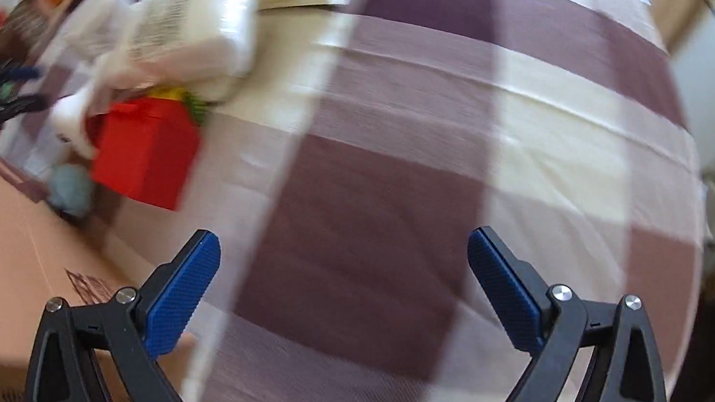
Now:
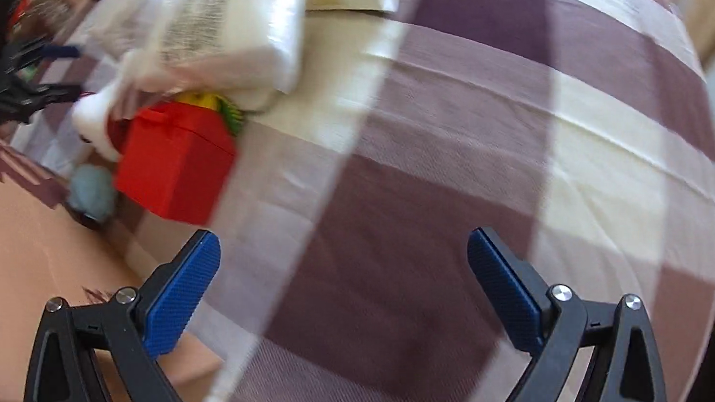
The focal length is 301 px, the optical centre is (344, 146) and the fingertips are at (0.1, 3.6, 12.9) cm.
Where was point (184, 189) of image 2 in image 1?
[154, 174]
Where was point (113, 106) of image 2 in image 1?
[89, 103]
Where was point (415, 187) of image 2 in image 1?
[365, 159]
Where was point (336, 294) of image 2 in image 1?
[297, 266]
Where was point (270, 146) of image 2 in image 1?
[230, 133]
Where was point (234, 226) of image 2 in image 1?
[199, 208]
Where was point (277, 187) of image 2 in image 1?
[238, 168]
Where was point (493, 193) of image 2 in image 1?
[442, 162]
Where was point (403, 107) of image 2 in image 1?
[352, 89]
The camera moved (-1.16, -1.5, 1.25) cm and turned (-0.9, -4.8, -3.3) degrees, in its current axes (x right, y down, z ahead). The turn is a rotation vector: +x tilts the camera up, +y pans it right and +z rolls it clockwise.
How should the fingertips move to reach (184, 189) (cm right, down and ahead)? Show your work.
Match in image 1: (154, 174)
Lens distortion: too large to triangulate
Depth ≈ 13.0 cm
Right of the camera ≈ -7.8 cm
Down from the camera ≈ 2.1 cm
Offset = (right, down, depth) − fingertips = (-7.8, 2.1, 13.0) − (0.1, 3.6, 12.9) = (-7.9, -1.5, 0.1) cm
Would the fingertips close on that exact spot? no
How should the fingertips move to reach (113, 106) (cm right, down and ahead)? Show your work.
Match in image 1: (89, 103)
Lens distortion: too large to triangulate
Depth ≈ 13.2 cm
Right of the camera ≈ -13.1 cm
Down from the camera ≈ -2.3 cm
Offset = (right, down, depth) − fingertips = (-13.1, -2.3, 13.2) − (0.1, 3.6, 12.9) = (-13.2, -5.9, 0.3) cm
Would the fingertips close on that exact spot? no
